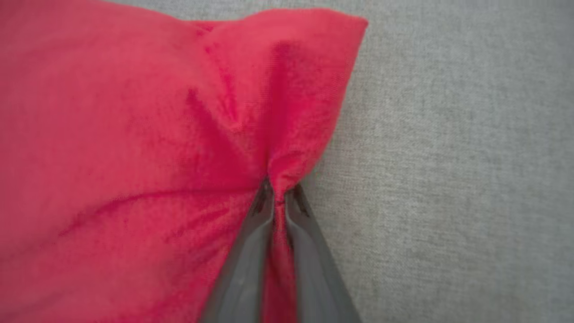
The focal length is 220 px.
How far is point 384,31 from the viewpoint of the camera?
12.2 cm

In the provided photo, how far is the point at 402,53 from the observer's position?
0.11 m
